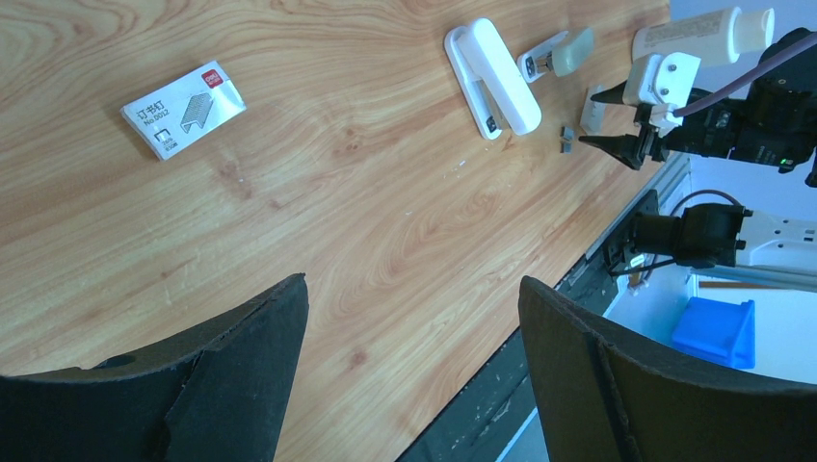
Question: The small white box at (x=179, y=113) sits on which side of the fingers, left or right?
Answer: Left.

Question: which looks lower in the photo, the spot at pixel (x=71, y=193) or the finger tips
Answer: In the photo, the finger tips appear lower than the spot at pixel (x=71, y=193).

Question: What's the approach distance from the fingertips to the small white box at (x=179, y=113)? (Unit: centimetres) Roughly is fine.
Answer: 11 cm along the approach axis.

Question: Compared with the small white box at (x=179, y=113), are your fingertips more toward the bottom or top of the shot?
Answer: The fingertips are closer to the bottom edge than the small white box at (x=179, y=113).

